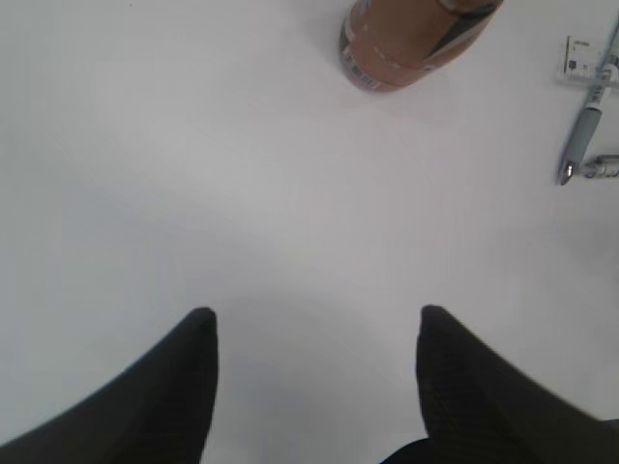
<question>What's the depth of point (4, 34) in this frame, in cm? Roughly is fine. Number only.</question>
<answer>26</answer>
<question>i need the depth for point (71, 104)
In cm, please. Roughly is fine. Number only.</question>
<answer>27</answer>
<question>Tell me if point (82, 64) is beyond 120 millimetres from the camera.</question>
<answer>Yes.</answer>
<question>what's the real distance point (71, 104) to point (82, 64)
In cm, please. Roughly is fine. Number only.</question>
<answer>2</answer>
